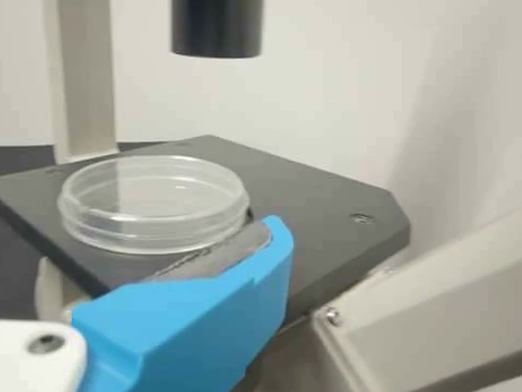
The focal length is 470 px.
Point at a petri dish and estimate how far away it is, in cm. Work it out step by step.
Location: (138, 204)
Edge pixels: (59, 208), (248, 201)
Span in the image = √((248 − 59)² + (208 − 201)²) = 189 px
Physical span ≈ 8.8 cm
Depth = focal length × physical span ÷ span in the image = 470 × 8.8 ÷ 189 = 21.9 cm
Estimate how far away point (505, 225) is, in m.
0.15
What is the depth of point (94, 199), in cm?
22.1
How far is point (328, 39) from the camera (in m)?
0.50
